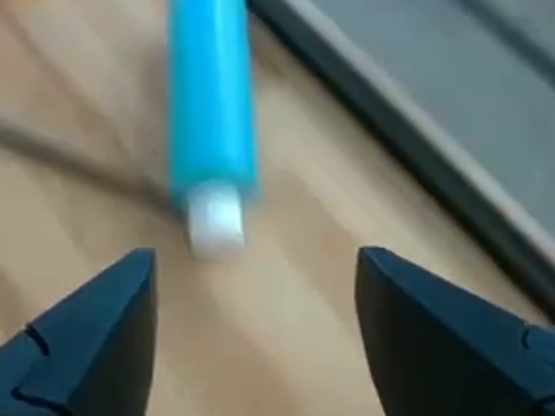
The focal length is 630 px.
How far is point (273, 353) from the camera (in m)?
0.323
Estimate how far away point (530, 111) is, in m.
1.488
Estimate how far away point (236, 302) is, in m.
0.335
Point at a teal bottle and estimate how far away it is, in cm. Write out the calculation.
Location: (211, 140)
Opposite edges: (171, 113), (252, 113)
Size in pixels = 252 - 171 = 81 px
Physical size ≈ 4.4 cm
Distance = focal length * physical size / size in pixels = 630 * 4.4 / 81 = 34.2 cm
